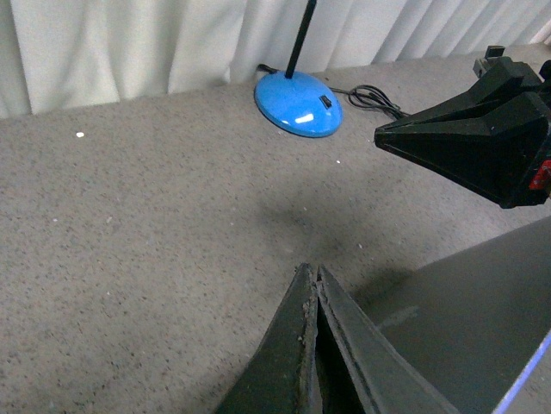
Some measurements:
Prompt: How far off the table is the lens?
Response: It's 11.9 inches up.

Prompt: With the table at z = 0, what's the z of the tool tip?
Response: The drop is 8.5 inches.

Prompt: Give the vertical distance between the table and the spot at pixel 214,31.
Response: Its height is 3.6 inches.

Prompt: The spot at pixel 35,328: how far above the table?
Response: Its height is 0.0 inches.

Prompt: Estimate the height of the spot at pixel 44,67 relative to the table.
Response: Its height is 2.2 inches.

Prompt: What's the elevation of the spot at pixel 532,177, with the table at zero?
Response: Its height is 8.5 inches.

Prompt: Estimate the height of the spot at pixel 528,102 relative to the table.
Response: It's 9.4 inches up.

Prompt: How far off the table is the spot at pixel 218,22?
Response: Its height is 4.0 inches.

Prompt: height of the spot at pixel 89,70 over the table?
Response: It's 1.6 inches up.

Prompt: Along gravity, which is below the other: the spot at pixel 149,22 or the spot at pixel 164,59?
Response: It's the spot at pixel 164,59.

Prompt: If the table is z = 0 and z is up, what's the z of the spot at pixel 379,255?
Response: It's 0.0 inches up.

